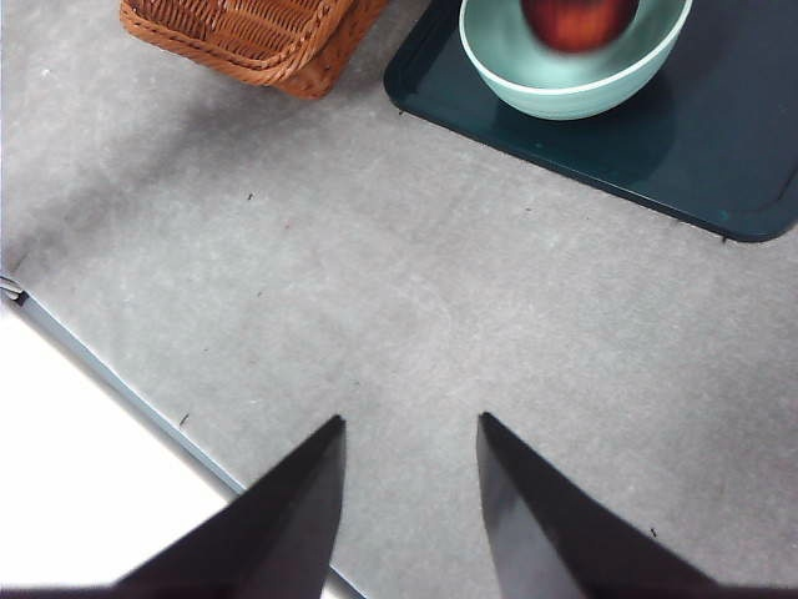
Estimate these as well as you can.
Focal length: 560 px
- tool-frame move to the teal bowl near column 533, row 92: 6.3 centimeters right; 6.6 centimeters up; 20.1 centimeters forward
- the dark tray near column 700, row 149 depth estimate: 30.9 centimeters
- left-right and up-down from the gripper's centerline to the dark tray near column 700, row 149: 15.9 centimeters right; 3.6 centimeters up
